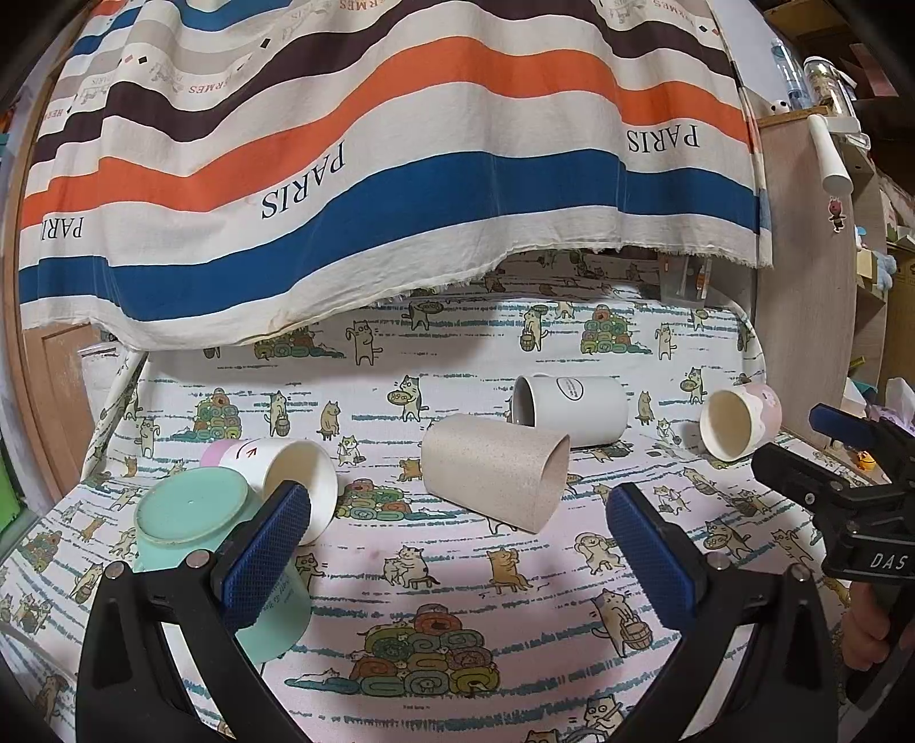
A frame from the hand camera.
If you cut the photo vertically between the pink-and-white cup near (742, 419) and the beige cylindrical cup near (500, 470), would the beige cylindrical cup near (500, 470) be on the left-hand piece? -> yes
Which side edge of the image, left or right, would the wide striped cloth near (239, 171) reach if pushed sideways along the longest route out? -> right
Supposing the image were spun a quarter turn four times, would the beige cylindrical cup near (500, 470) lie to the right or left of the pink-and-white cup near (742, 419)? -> left
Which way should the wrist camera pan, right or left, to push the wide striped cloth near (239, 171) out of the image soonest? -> right
